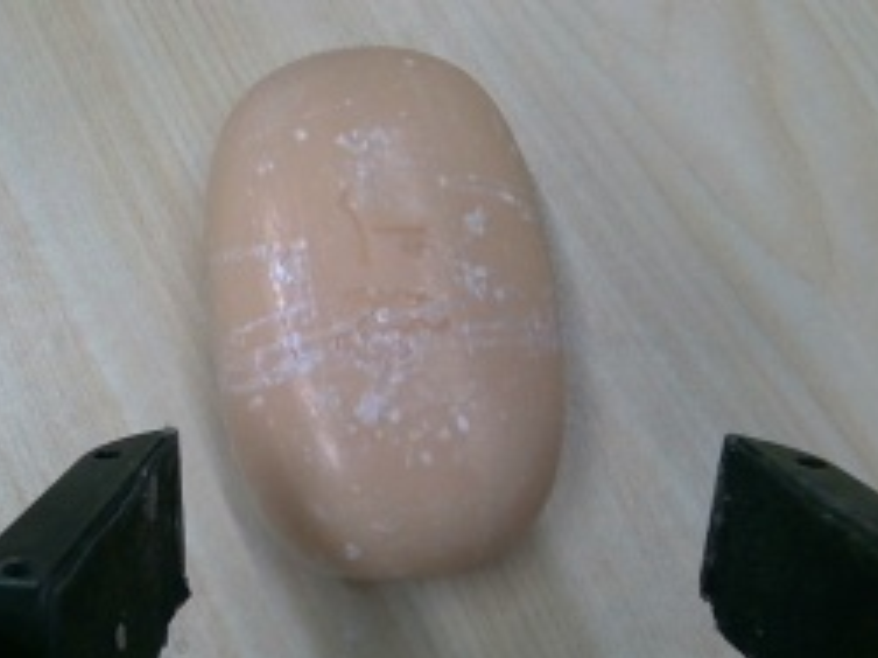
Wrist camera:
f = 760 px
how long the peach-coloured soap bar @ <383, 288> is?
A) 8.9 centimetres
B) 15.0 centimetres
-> A
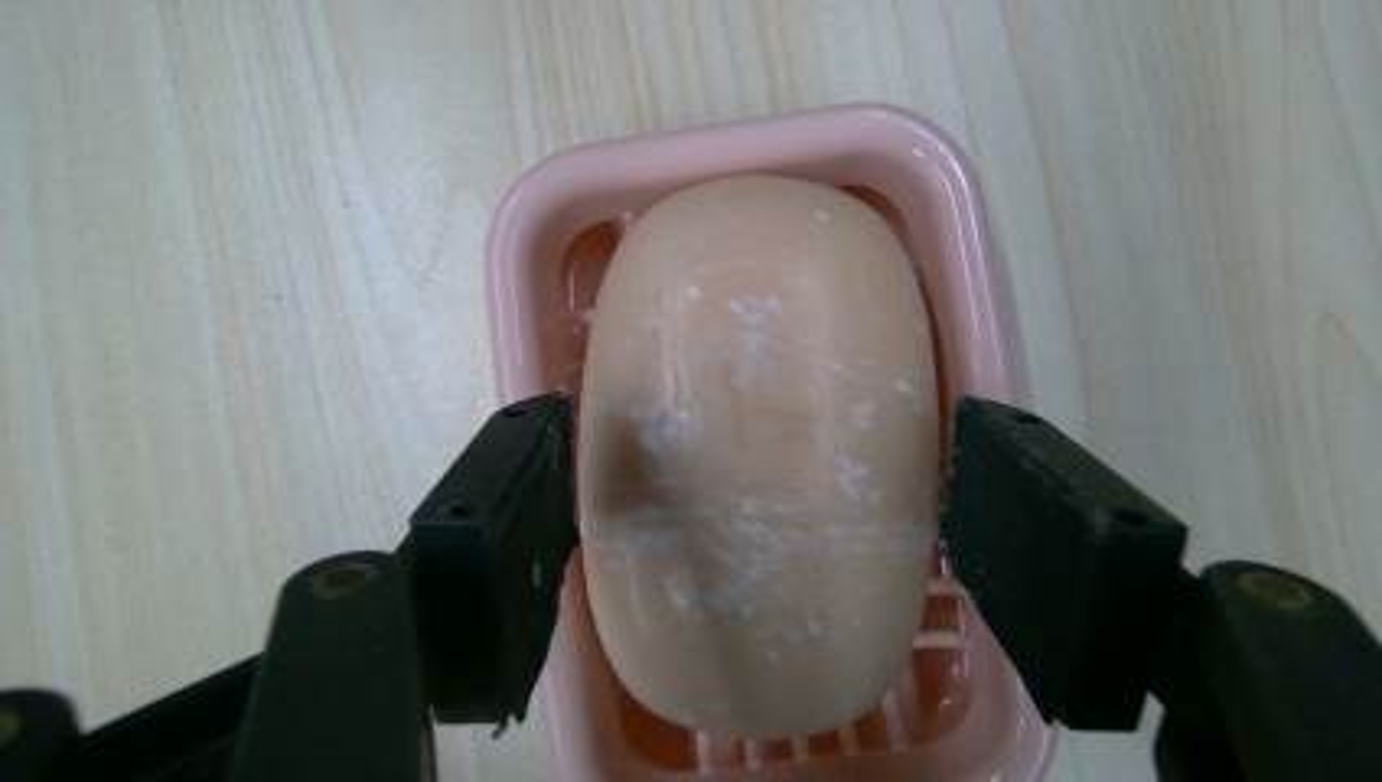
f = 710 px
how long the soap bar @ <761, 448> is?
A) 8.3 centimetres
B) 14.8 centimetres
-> A
